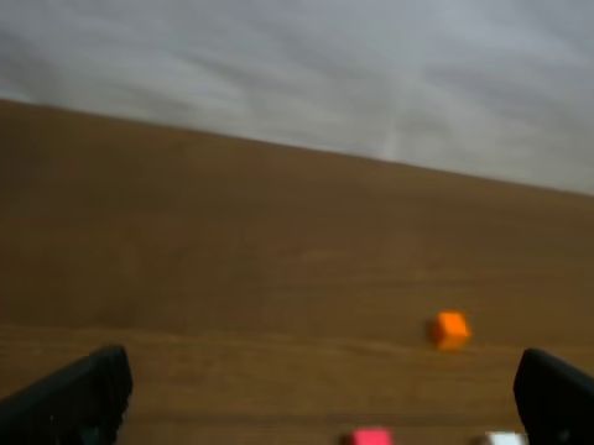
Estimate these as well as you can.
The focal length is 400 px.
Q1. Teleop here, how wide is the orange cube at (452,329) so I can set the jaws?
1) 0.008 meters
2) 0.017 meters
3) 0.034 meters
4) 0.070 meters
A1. 3

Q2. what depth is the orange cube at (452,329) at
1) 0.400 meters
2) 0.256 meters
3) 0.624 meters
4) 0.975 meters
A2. 1

